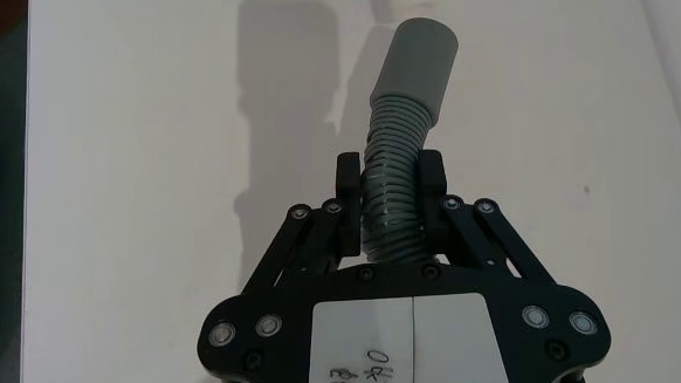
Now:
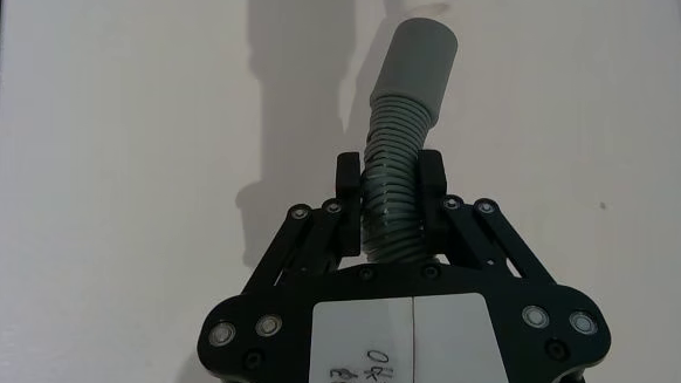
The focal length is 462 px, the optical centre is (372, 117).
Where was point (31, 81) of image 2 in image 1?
[52, 97]
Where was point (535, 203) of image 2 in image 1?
[523, 197]
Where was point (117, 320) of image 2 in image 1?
[137, 311]
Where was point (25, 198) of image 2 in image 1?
[49, 202]
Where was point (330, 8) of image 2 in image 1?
[319, 24]
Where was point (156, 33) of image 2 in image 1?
[162, 51]
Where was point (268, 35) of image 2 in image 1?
[263, 50]
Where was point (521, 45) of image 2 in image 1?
[498, 51]
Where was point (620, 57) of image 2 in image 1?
[592, 59]
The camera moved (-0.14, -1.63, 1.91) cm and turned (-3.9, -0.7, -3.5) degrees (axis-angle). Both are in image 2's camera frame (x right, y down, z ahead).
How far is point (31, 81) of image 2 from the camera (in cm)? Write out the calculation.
Match in image 1: (52, 97)
Lens distortion: small
Without the rotation = (52, 97) rotated by (3.9, 0.7, 3.5) degrees = (61, 46)
Parallax in y = 46 − 81 = -35 px
Pixels from centre = 46 − 117 = -71 px
Depth = (focal length × move down − pixels from centre × move ahead) / parallax = (462 × (-1.63) − (-71) × 1.91) / (-35) = (-753.06 − (-135.61)) / (-35) = -617.45 / (-35) = 17.6 cm
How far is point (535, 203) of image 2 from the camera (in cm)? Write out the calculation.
Match in image 1: (523, 197)
Lens distortion: small
Without the rotation = (523, 197) rotated by (3.9, 0.7, 3.5) degrees = (524, 174)
Parallax in y = 174 − 203 = -29 px
Pixels from centre = 174 − 117 = 57 px
Depth = (focal length × move down − pixels from centre × move ahead) / parallax = (462 × (-1.63) − 57 × 1.91) / (-29) = (-753.06 − 108.87) / (-29) = -861.93 / (-29) = 29.7 cm
